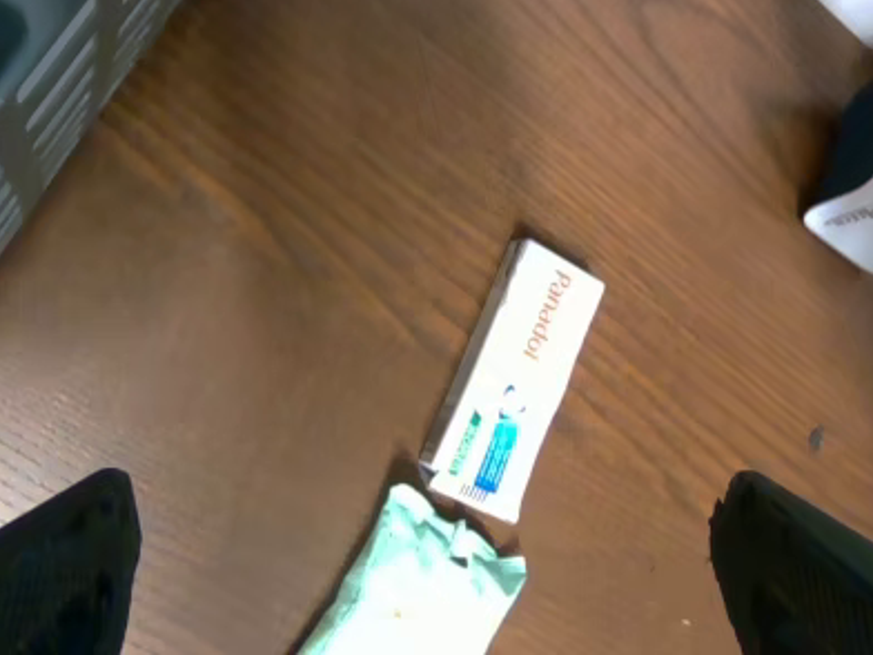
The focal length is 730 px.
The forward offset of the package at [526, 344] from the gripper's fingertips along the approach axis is 230 mm.
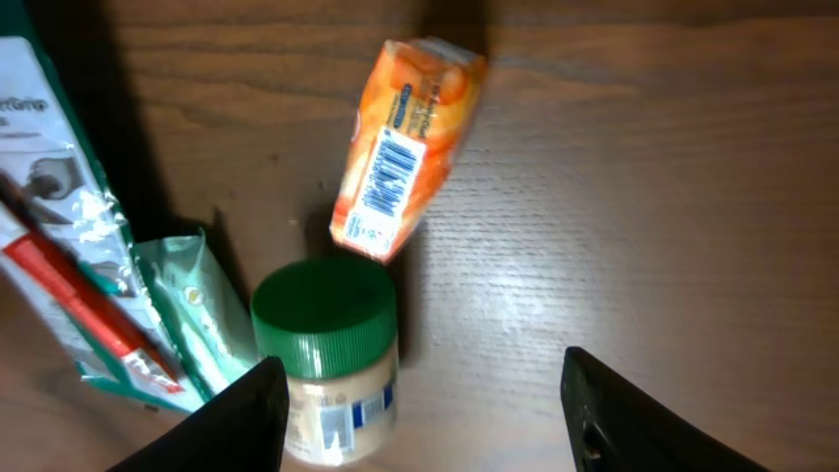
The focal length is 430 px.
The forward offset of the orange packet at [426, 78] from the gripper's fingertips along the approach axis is 65 mm.
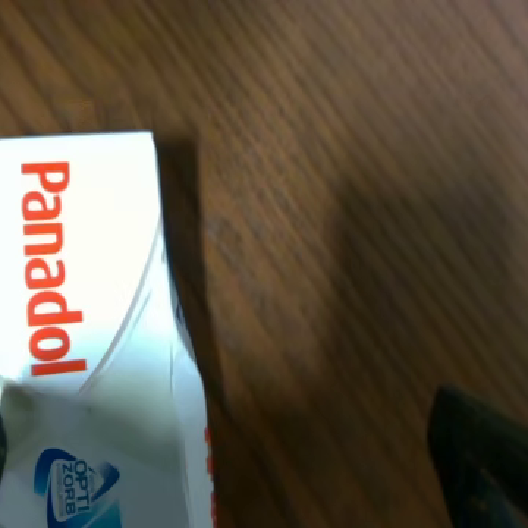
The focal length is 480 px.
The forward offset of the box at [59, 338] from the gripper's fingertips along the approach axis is 13 mm.
